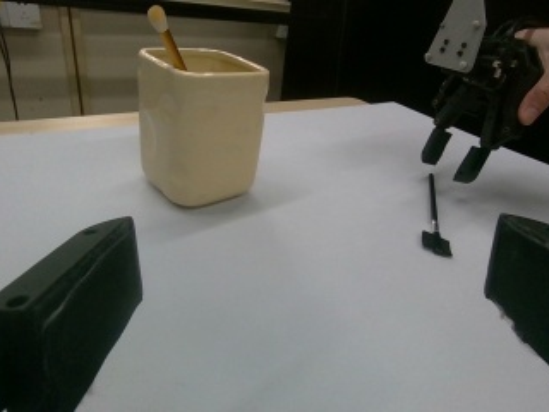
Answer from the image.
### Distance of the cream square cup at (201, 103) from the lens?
Looks like 25.7 centimetres.

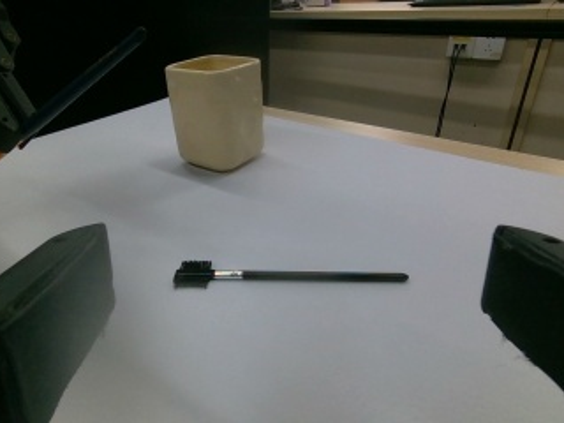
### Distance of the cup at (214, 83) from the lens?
Looks like 37.1 centimetres.

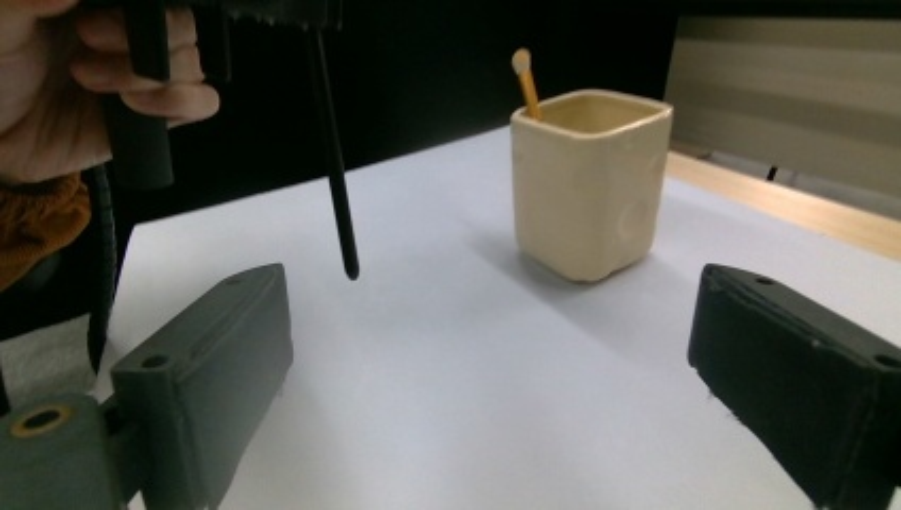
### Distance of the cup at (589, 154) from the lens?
Looks like 26.5 centimetres.

